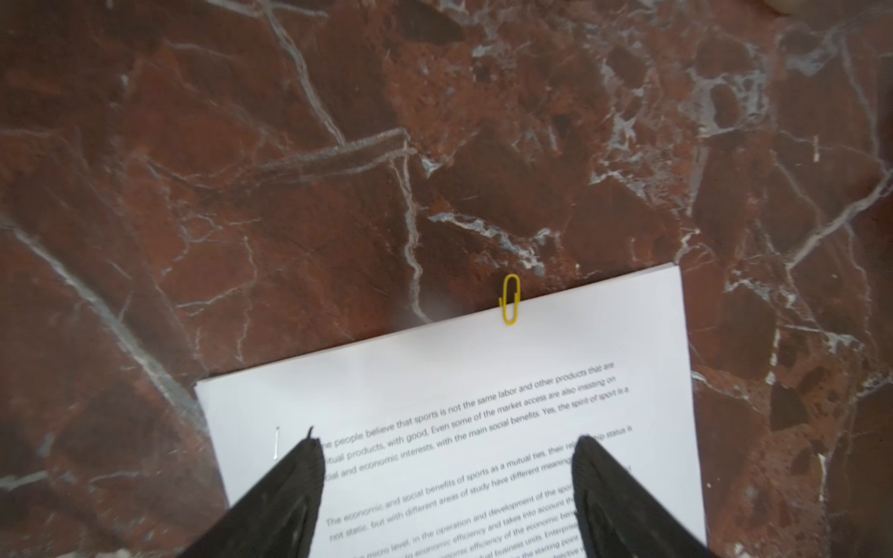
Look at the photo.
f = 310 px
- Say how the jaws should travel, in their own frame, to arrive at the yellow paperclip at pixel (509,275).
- right: 2.8cm, up: 2.7cm and forward: 5.9cm
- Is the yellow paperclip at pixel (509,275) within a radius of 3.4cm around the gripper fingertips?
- no
